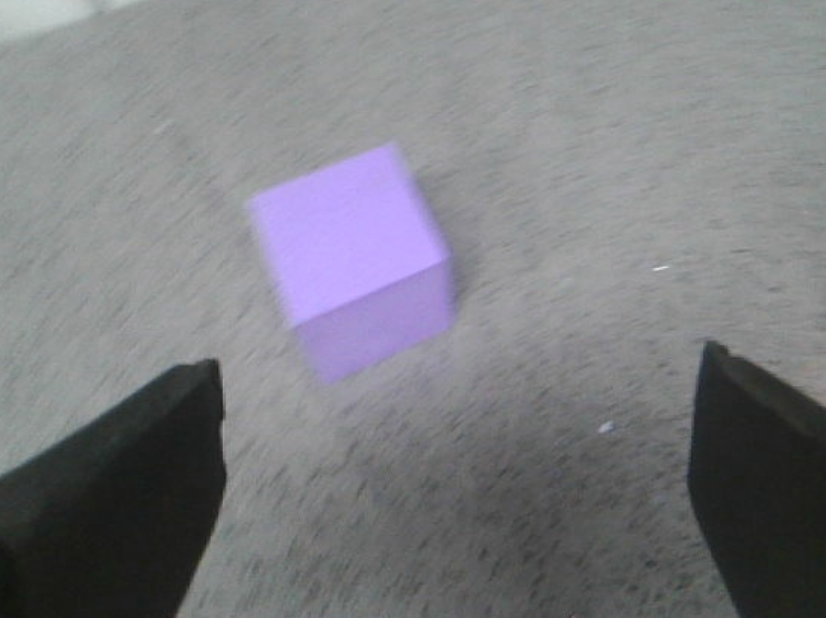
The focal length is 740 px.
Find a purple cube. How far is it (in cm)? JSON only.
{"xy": [356, 255], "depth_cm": 28.0}
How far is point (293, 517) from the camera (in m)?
0.29
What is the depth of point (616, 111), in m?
0.39
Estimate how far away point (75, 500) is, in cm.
7.1
